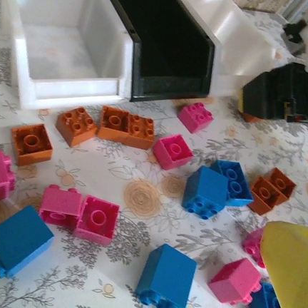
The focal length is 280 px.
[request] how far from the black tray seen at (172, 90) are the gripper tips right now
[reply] 28 centimetres
